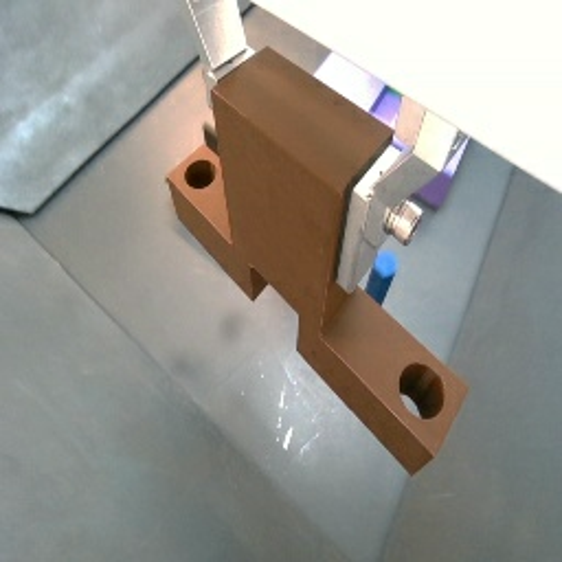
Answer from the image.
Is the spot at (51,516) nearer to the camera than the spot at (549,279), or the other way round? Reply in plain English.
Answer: Going with the spot at (51,516).
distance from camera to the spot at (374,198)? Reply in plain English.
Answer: Its depth is about 0.10 meters.
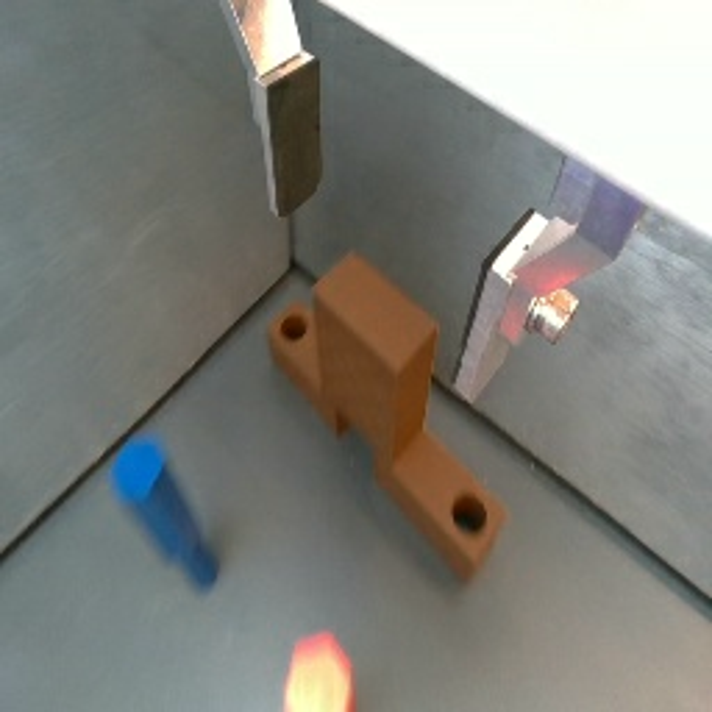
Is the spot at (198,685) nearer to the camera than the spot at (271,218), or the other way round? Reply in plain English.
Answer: Going with the spot at (198,685).
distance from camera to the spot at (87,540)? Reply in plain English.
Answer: Its depth is about 0.27 meters.
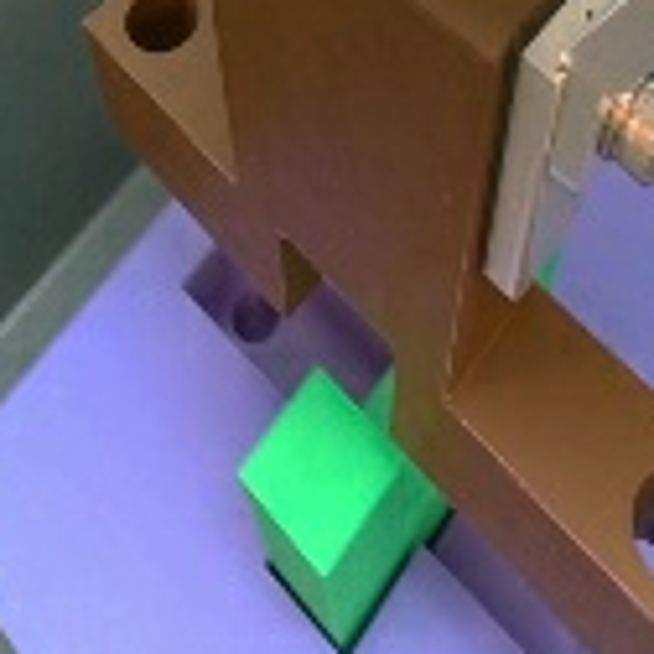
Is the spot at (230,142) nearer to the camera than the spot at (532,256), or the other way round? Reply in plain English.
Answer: Going with the spot at (532,256).
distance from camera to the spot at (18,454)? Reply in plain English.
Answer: Its depth is about 0.27 meters.
